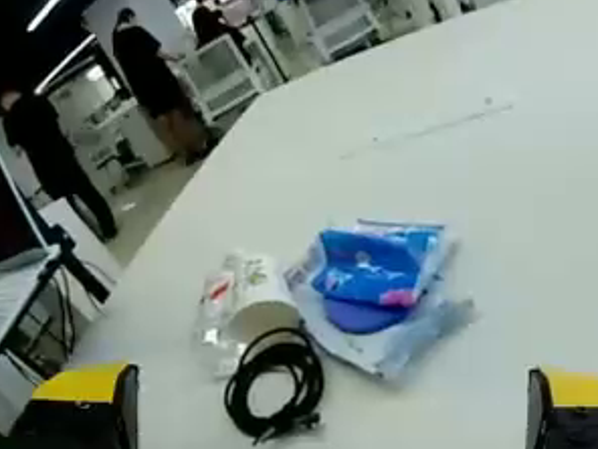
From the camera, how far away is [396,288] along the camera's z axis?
15.34 inches

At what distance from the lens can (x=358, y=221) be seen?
1.693ft

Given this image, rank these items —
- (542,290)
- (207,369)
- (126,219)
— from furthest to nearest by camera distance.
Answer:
(126,219)
(207,369)
(542,290)

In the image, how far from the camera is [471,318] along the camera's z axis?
346 millimetres

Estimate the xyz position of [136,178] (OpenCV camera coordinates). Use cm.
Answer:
(-191.8, -50.4, 475.0)

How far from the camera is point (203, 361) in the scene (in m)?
0.489

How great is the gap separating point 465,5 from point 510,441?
3263mm

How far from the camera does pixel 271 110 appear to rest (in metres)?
1.163

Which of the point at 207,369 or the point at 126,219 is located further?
the point at 126,219

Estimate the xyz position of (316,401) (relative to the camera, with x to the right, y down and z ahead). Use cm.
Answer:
(1.3, 15.8, 35.6)

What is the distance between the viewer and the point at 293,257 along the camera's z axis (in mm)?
558

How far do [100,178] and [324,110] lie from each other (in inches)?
190.10

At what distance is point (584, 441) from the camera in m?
0.067

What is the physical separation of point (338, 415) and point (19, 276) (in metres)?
0.646

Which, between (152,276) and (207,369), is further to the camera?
(152,276)

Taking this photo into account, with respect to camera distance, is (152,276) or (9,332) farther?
(152,276)

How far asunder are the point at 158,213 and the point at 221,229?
2939 millimetres

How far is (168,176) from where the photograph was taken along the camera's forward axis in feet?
13.554

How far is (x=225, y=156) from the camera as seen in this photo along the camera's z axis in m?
1.050

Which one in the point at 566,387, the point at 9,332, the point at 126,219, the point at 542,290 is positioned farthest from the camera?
the point at 126,219

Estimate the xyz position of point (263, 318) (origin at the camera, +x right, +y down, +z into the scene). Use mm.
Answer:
(-36, 96, 426)

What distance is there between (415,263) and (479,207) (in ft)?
0.397

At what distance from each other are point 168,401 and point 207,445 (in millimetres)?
101
